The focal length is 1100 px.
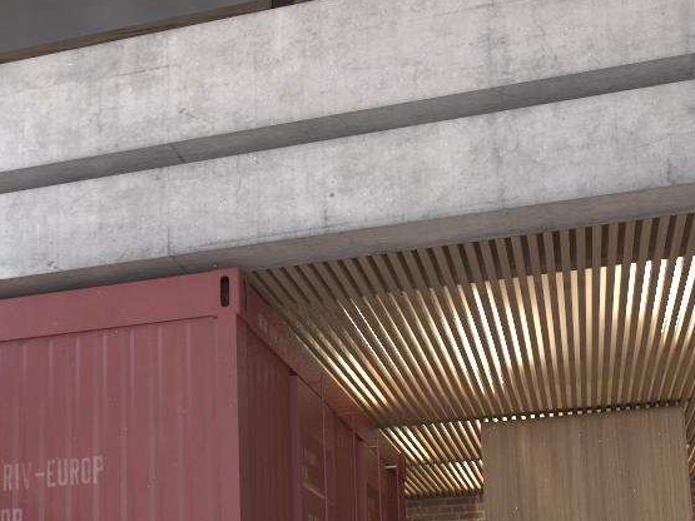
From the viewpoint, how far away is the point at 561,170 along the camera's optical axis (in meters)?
4.93

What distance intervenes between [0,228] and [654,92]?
3058mm

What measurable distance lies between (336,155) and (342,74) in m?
0.39

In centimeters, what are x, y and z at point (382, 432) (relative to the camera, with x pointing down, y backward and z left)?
(142, -918, -30)

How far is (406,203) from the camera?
16.5 ft

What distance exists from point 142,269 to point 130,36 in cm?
119

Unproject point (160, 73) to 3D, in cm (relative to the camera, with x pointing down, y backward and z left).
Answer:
(-88, -555, 90)

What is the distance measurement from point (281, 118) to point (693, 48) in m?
1.77

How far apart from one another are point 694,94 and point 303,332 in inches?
98.5

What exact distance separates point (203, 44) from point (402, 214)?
134 cm

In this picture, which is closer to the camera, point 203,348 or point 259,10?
point 203,348

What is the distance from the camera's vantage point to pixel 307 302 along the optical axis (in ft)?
19.7

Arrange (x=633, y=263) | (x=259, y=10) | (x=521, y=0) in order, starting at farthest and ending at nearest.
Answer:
(x=633, y=263), (x=259, y=10), (x=521, y=0)

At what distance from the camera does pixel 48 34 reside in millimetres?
5903

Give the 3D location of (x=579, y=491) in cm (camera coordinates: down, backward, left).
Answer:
(171, -823, -175)

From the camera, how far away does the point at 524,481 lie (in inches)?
328

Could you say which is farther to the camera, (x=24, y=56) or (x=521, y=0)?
(x=24, y=56)

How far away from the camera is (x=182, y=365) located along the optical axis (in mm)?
5147

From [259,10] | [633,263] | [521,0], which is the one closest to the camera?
[521,0]

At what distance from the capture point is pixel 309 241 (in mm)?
5144

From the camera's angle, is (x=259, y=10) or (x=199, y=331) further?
(x=259, y=10)

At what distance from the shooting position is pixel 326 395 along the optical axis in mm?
6859

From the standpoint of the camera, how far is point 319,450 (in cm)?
650
